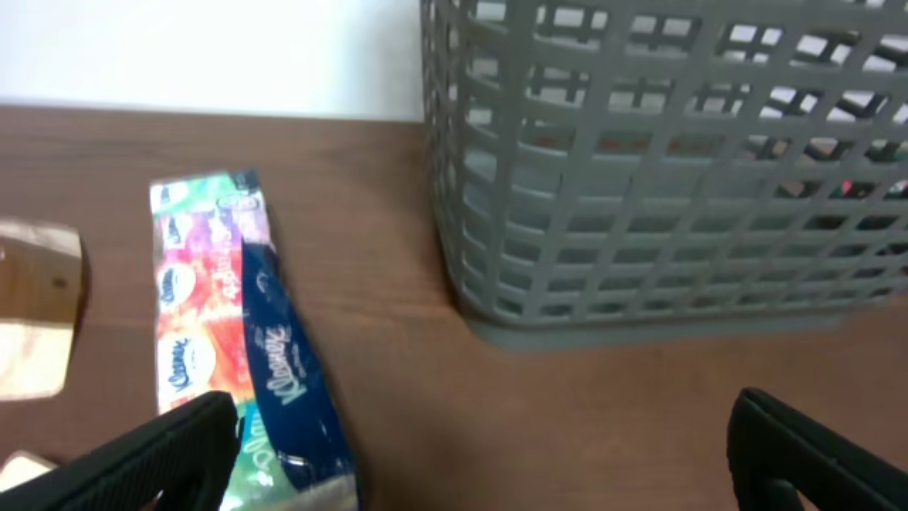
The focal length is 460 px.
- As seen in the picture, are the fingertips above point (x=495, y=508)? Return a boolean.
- true
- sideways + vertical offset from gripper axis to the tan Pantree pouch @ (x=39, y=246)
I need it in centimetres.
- 28 centimeters to the left, then 6 centimeters down
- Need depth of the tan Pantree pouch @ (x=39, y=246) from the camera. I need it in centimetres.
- 31 centimeters
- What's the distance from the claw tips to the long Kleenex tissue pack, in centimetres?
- 16 centimeters
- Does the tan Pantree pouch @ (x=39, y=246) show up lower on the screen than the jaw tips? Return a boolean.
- false
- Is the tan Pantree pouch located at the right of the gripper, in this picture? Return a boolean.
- false
